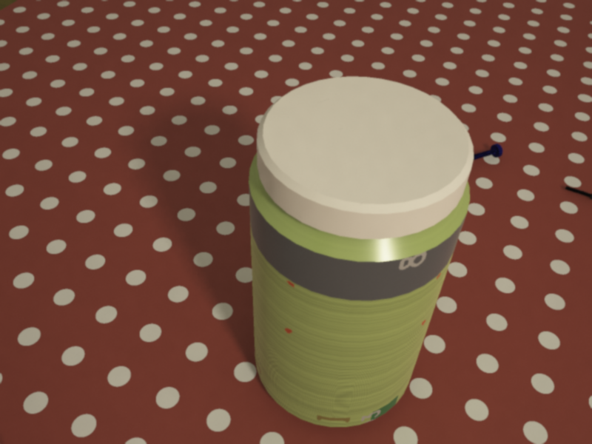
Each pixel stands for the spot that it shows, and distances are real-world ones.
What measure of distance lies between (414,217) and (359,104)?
52 millimetres

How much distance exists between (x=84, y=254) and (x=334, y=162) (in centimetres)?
20.9

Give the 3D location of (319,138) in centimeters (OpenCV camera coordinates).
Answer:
(0.8, -2.7, 19.2)

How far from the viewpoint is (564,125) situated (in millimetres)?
442

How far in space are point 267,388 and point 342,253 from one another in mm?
118

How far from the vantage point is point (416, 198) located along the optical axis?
0.173 metres

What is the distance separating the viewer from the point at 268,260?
20.6 cm

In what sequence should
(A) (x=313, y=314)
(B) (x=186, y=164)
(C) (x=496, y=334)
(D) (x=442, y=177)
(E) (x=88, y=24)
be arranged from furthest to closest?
(E) (x=88, y=24), (B) (x=186, y=164), (C) (x=496, y=334), (A) (x=313, y=314), (D) (x=442, y=177)

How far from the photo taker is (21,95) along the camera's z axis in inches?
17.57

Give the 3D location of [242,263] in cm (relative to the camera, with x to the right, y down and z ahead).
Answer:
(-3.1, 2.4, 33.8)

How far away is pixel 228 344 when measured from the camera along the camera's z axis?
0.987 feet

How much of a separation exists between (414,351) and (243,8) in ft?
1.363

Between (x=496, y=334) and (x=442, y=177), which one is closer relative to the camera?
(x=442, y=177)

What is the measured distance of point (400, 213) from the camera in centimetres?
17.2

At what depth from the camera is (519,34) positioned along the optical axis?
53.7 centimetres

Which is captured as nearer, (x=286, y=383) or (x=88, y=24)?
(x=286, y=383)

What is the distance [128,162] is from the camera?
397 mm

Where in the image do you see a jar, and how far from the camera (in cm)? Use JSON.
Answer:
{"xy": [351, 241], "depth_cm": 18.2}
